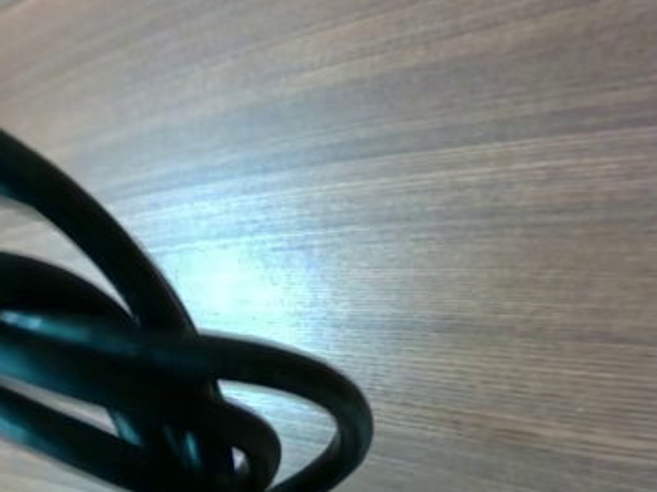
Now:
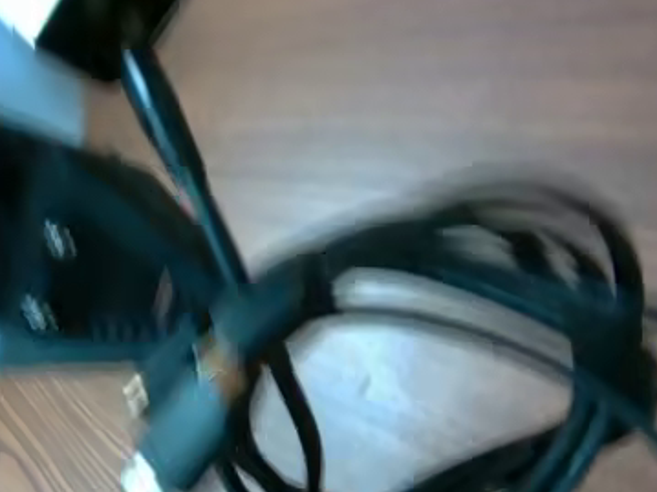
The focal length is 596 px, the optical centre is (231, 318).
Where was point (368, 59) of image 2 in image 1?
[120, 65]
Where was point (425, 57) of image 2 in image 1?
[170, 49]
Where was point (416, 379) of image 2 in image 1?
hidden
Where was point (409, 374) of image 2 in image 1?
hidden
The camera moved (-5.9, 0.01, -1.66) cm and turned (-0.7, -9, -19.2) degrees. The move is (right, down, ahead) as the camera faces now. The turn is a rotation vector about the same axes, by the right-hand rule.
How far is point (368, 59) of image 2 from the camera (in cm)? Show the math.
Match in image 1: (120, 65)
Lens distortion: small
Corrected for the turn = (120, 65) rotated by (0.7, 9, 19.2) degrees = (303, 51)
Disparity in x = 303 - 368 = -65 px
Pixels from centre = 303 - 231 = 72 px
Depth = (focal length · move right - pixels from centre · move ahead) / disparity = (596 · (-5.9) - 72 · (-1.66)) / (-65) = (-3516.4 - (-119.52)) / (-65) = -3396.88 / (-65) = 52.3 cm
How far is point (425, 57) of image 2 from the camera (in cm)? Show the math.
Match in image 1: (170, 49)
Lens distortion: small
Corrected for the turn = (170, 49) rotated by (0.7, 9, 19.2) degrees = (356, 49)
Disparity in x = 356 - 425 = -69 px
Pixels from centre = 356 - 231 = 125 px
Depth = (focal length · move right - pixels from centre · move ahead) / disparity = (596 · (-5.9) - 125 · (-1.66)) / (-69) = (-3516.4 - (-207.5)) / (-69) = -3308.9 / (-69) = 48.0 cm
